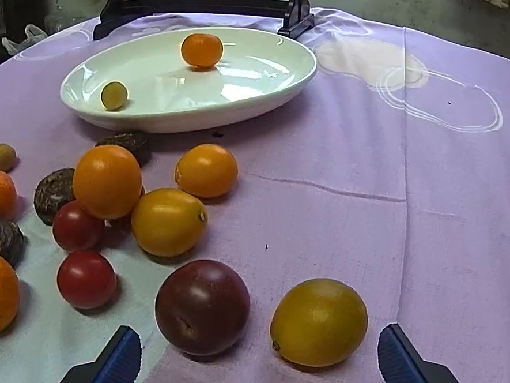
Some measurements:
Determine the physical width of the dark round fruit at (202, 301).
A. 7 centimetres
B. 2 centimetres
C. 4 centimetres
Answer: C.
Depth of the white plate at (263, 67) from the viewer?
A. 36 centimetres
B. 57 centimetres
Answer: A.
What's the distance between the white plate at (263, 67) and the dark round fruit at (202, 301)?
A. 30 centimetres
B. 21 centimetres
Answer: A.
